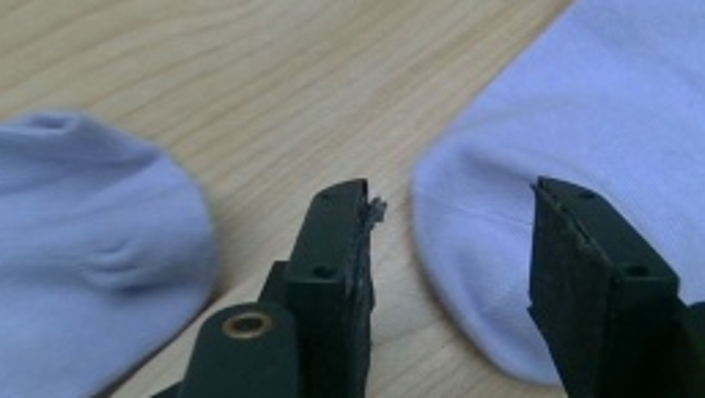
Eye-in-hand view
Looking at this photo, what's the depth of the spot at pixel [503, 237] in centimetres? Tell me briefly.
13.1cm or so.
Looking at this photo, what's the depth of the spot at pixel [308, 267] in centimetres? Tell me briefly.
7.6cm or so.
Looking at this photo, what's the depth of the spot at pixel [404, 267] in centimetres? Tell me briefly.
13.9cm or so.
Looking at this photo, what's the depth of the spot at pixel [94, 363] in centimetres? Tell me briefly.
12.6cm or so.
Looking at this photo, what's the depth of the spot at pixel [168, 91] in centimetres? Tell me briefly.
15.9cm or so.
